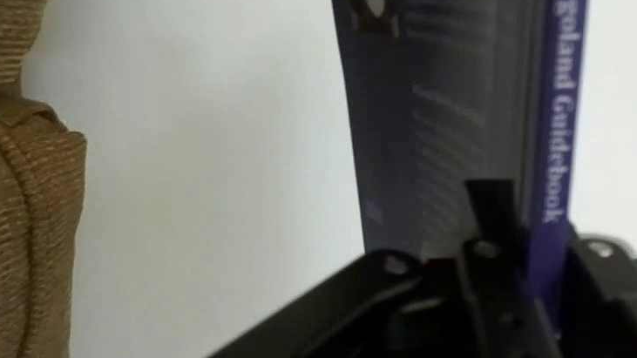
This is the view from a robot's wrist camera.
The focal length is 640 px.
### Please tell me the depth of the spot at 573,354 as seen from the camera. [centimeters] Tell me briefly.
The estimated depth of the spot at 573,354 from the camera is 12.3 centimeters.

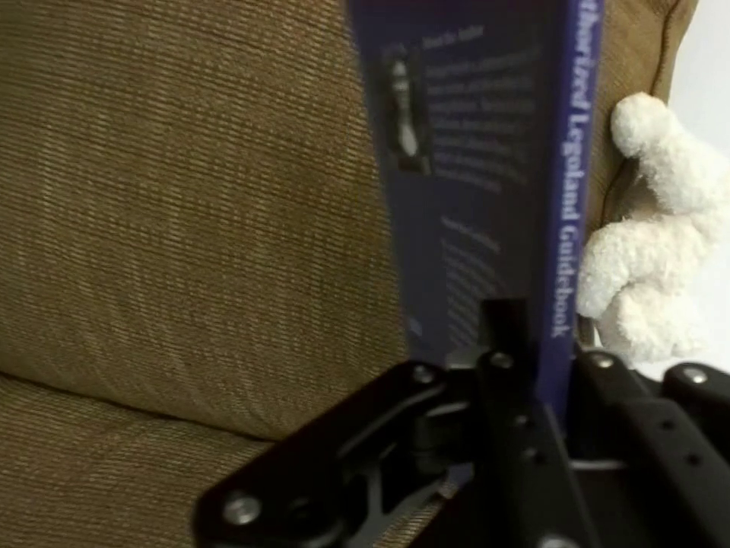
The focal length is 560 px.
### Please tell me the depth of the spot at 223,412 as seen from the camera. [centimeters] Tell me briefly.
The estimated depth of the spot at 223,412 from the camera is 38.5 centimeters.

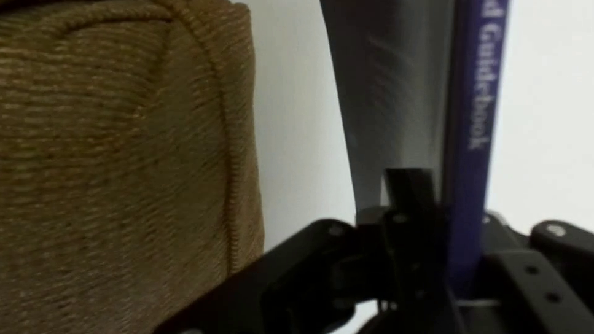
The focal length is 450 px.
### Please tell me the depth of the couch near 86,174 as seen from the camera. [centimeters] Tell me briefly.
The estimated depth of the couch near 86,174 from the camera is 16.2 centimeters.

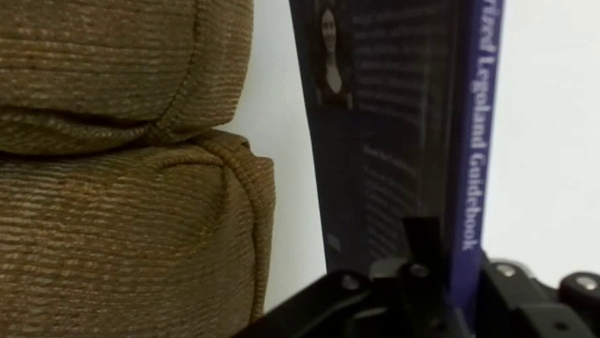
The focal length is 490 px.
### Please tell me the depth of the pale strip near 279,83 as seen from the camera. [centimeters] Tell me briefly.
The estimated depth of the pale strip near 279,83 from the camera is 39.9 centimeters.

